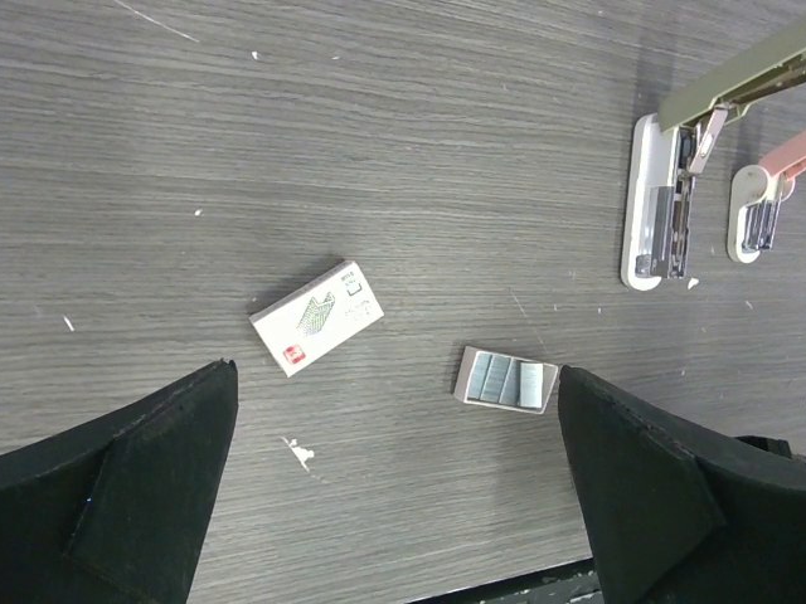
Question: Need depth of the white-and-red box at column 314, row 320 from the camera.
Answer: It's 0.247 m away.

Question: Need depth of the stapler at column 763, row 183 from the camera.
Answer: It's 0.347 m away.

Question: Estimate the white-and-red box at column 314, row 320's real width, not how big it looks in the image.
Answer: Maybe 0.032 m.

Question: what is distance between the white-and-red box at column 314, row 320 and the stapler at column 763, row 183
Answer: I'd say 0.302 m.

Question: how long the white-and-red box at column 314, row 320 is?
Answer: About 0.053 m.

